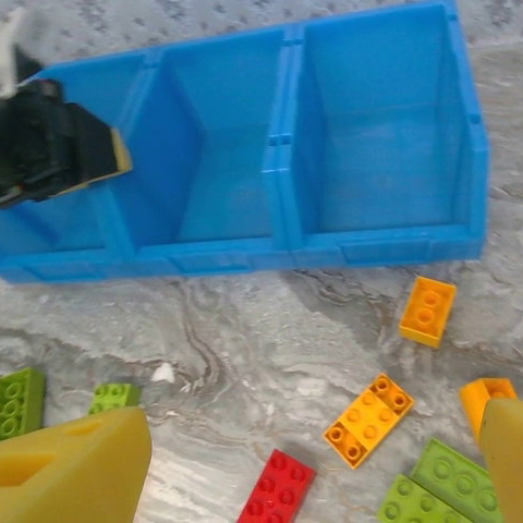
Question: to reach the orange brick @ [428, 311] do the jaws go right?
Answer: yep

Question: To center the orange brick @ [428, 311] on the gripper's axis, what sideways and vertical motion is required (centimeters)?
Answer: right 9.2 / down 10.4

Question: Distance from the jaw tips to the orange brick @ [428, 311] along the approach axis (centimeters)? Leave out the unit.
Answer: 21.4

